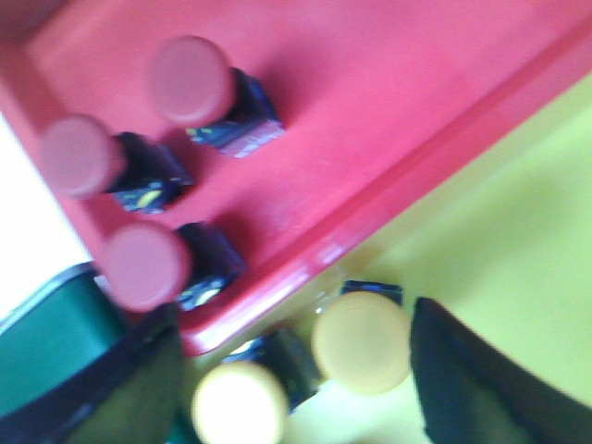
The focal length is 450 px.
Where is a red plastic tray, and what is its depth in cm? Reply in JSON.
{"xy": [391, 92], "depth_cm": 24.9}
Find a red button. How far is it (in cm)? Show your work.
Pixel: (191, 79)
Endpoints: (177, 39), (205, 125)
Size in pixels = sqrt((205 - 177)^2 + (125 - 39)^2) = 90 px
Real size: about 3.8 cm
Depth = focal length * real size / size in pixels = 450 * 3.8 / 90 = 19.0 cm
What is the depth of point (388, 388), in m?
0.171
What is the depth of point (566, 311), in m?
0.225
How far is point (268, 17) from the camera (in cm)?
26.7
